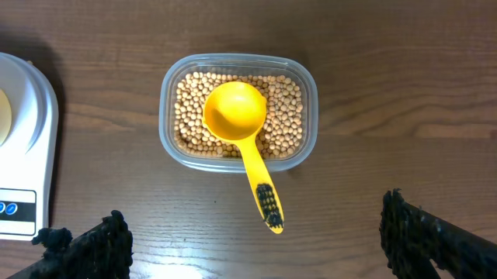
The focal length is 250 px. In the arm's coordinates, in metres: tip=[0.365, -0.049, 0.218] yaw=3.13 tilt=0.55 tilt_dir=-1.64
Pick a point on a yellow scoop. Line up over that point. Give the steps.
Yellow scoop: at (234, 119)
Spot straight below the gripper: (239, 186)
Offset right in the image ≈ -0.007 m
Offset up in the image ≈ 0.075 m
Image right, in the arm's axes = (cos(yaw), sin(yaw)) = (cos(3.13), sin(3.13)) = (-1.000, 0.012)
Image up, in the arm's axes = (-sin(yaw), cos(yaw)) = (-0.012, -1.000)
Move = offset right * image right + offset up * image up = -0.007 * (-1.000, 0.012) + 0.075 * (-0.012, -1.000) = (0.006, -0.075) m
New position = tip + move = (0.365, -0.049) + (0.006, -0.075) = (0.371, -0.124) m
Distance to move = sqrt(0.006^2 + (-0.075)^2) = 0.075 m
Lined up before the move (within 0.02 m)? 0.075 >= 0.02, so no
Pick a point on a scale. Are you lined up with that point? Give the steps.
Scale: at (28, 144)
Spot straight below the gripper: (239, 186)
Offset right in the image ≈ -0.245 m
Offset up in the image ≈ 0.049 m
Image right, in the arm's axes = (cos(yaw), sin(yaw)) = (cos(3.13), sin(3.13)) = (-1.000, 0.012)
Image up, in the arm's axes = (-sin(yaw), cos(yaw)) = (-0.012, -1.000)
Move = offset right * image right + offset up * image up = -0.245 * (-1.000, 0.012) + 0.049 * (-0.012, -1.000) = (0.244, -0.052) m
New position = tip + move = (0.365, -0.049) + (0.244, -0.052) = (0.609, -0.101) m
Distance to move = sqrt(0.244^2 + (-0.052)^2) = 0.249 m
Lined up (within 0.02 m)? 0.249 >= 0.02, so no
